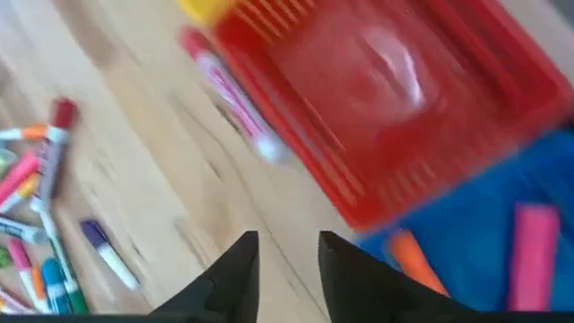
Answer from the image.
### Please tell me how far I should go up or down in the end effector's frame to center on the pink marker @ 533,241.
down: 3.7cm

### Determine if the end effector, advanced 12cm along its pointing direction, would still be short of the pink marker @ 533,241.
no

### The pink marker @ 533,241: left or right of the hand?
right

